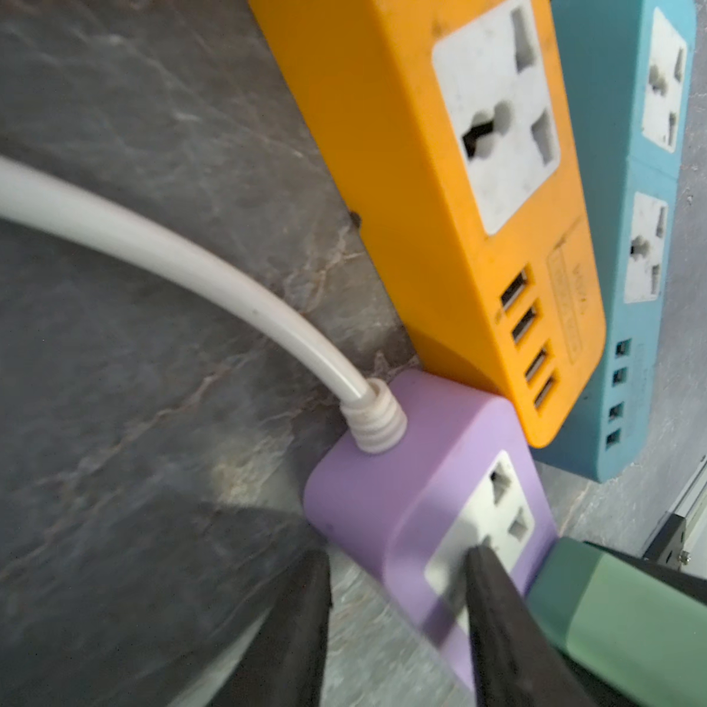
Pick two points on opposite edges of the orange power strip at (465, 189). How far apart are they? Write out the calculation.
Physical size ≈ 5.6 cm
Opposite edges: (363, 239), (572, 138)
Size in the image = √((572 − 363)² + (239 − 138)²) = 232 px
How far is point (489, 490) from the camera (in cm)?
9.5
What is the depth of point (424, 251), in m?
0.086
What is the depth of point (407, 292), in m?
0.100
